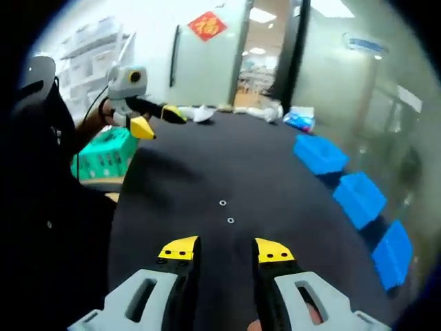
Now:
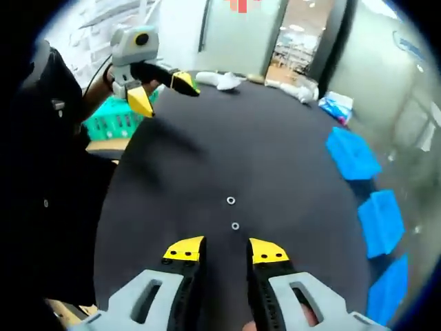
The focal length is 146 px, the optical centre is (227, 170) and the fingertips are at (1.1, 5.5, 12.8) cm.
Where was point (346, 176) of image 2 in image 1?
[316, 171]
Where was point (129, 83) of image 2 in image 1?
[130, 113]
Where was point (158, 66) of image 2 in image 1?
[148, 101]
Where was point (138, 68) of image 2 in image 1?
[132, 102]
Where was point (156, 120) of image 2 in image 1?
[149, 149]
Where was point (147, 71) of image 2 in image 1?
[140, 105]
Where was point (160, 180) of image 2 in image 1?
[161, 194]
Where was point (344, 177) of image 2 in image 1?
[314, 173]
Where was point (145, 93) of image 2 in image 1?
[145, 120]
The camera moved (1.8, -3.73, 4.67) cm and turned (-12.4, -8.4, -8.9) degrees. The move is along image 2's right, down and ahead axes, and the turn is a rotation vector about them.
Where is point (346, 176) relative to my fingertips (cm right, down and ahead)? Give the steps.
Match in image 1: (316, 171)
Lens distortion: large, but it mostly cancels out here
Without the rotation = (316, 171) rotated by (12.4, 8.4, 8.9) degrees = (351, 155)
Shift in y = 155 - 176 = -21 px
Pixels from centre = 155 - 170 = -15 px
Depth = (focal length × move down - pixels from centre × move ahead) / shift = (146 × (-3.73) - (-15) × 4.67) / (-21) = (-544.58 - (-70.05)) / (-21) = -474.53 / (-21) = 22.6 cm
Right of the camera ≈ 24.5 cm
Down from the camera ≈ 1.3 cm
Offset = (right, down, depth) - fingertips = (24.5, 1.3, 22.6) - (1.1, 5.5, 12.8) = (23.4, -4.2, 9.8) cm
Between the fingers? no
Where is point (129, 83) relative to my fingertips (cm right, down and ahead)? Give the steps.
Match in image 1: (130, 113)
Lens distortion: too large to triangulate
Depth by eye ≈ 13.5 cm
Right of the camera ≈ -12.9 cm
Down from the camera ≈ -11.5 cm
Offset = (right, down, depth) - fingertips = (-12.9, -11.5, 13.5) - (1.1, 5.5, 12.8) = (-14.0, -17.0, 0.7) cm
Between the fingers? no
